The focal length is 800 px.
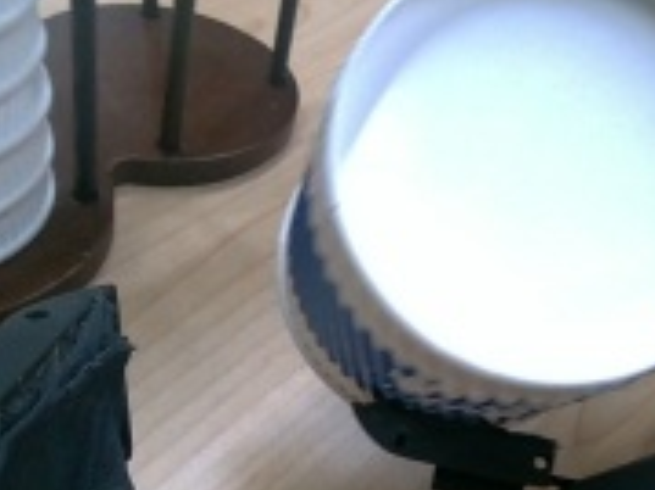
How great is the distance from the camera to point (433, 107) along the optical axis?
0.350 ft

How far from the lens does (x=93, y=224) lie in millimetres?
240

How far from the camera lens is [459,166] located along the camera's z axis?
0.11 meters

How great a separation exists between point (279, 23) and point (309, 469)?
174mm

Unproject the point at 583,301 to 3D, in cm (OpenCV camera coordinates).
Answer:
(3.4, 0.7, 10.2)

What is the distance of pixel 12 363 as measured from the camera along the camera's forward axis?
8.0cm

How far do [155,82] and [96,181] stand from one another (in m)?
0.07

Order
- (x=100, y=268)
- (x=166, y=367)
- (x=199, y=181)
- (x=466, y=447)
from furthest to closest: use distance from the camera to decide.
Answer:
(x=199, y=181) > (x=100, y=268) > (x=166, y=367) > (x=466, y=447)

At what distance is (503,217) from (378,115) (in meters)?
0.02

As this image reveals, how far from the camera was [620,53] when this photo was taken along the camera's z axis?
4.23 inches

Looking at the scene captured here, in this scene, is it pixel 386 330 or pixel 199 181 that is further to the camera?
pixel 199 181

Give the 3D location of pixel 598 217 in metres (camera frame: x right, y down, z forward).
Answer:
(0.036, -0.004, 0.105)

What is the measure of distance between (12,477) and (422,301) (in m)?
0.05

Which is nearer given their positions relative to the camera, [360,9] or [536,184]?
[536,184]

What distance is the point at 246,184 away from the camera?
0.29 metres

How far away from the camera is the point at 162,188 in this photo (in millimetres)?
277

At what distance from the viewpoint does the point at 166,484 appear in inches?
7.55

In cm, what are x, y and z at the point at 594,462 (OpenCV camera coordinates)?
(7.6, 6.2, 21.8)

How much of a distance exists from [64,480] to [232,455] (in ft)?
0.40

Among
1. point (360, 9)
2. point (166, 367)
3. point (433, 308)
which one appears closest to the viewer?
point (433, 308)

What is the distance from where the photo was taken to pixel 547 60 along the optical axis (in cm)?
10.8

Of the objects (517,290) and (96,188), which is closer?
(517,290)
